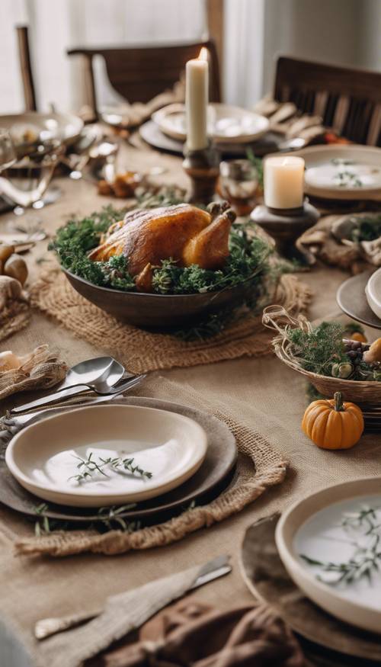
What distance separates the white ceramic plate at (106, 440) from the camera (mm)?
1399mm
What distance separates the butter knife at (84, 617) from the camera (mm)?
1198mm
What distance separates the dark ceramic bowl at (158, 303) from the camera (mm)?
1626mm
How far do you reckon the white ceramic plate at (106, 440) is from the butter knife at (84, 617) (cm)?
25.8cm
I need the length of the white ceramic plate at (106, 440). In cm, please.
23.3cm
